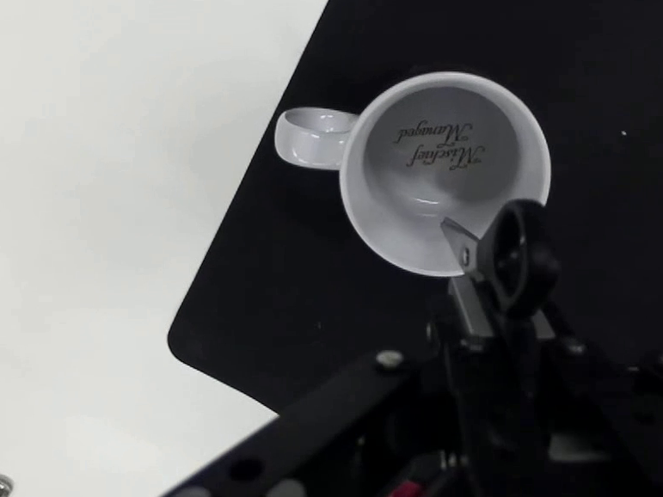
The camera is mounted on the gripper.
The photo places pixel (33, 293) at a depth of 41.3 cm.
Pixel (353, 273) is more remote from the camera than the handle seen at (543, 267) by 24.8 cm.
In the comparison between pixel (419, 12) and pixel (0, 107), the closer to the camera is pixel (419, 12).
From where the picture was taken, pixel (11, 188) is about 38.7 cm away.
